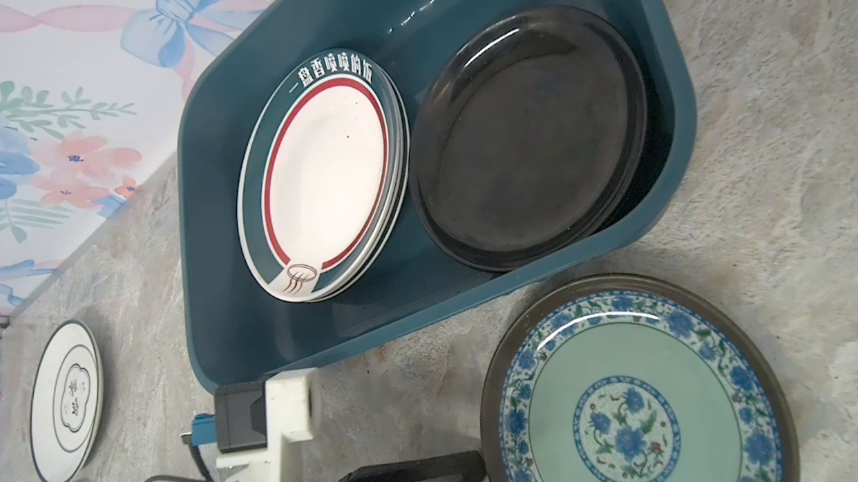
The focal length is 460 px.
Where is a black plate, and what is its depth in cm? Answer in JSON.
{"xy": [530, 131], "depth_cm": 27.8}
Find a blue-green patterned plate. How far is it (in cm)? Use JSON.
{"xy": [631, 398], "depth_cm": 25.0}
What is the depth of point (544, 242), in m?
0.254
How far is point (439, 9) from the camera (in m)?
0.342
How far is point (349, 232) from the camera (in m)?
0.332
